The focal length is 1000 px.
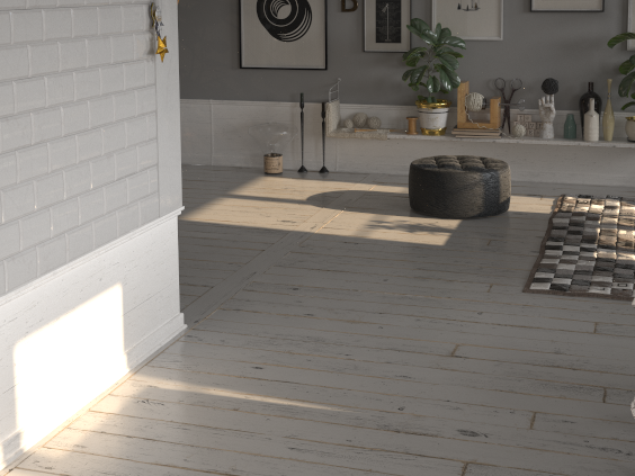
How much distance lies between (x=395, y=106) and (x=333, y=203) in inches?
53.6

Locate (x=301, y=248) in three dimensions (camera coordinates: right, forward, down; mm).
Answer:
(-101, 6261, 58)

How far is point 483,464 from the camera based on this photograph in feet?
11.6

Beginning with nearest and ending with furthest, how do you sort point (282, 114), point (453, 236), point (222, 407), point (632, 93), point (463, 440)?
point (463, 440)
point (222, 407)
point (453, 236)
point (632, 93)
point (282, 114)

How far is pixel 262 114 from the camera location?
8810 mm

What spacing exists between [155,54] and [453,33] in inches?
168

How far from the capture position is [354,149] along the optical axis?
8.62m

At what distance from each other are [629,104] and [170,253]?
4383 millimetres

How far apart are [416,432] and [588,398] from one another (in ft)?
2.50

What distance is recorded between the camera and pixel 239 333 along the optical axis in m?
4.81

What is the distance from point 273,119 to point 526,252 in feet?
11.0

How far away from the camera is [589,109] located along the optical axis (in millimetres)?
7757

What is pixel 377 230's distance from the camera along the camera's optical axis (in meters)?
6.68

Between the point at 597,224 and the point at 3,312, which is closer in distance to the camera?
the point at 3,312

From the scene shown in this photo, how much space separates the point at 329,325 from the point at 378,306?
38cm

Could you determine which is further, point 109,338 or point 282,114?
point 282,114

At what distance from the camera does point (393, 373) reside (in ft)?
14.2

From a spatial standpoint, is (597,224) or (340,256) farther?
(597,224)

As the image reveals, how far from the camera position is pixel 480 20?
26.3ft

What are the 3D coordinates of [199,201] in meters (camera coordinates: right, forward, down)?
(-0.89, 7.57, -0.27)

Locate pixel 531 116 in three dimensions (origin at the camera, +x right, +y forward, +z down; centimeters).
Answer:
(174, 803, -98)

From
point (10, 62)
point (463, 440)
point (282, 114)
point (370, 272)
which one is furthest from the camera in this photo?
point (282, 114)

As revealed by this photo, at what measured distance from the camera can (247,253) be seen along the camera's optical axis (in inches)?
243
